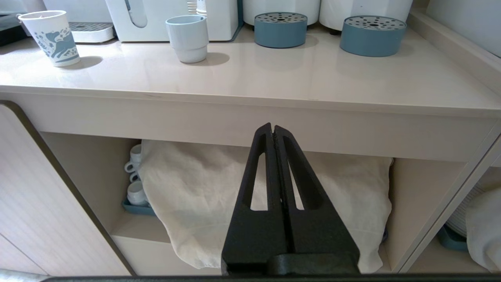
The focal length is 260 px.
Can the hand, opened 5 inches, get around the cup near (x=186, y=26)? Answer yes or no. Yes
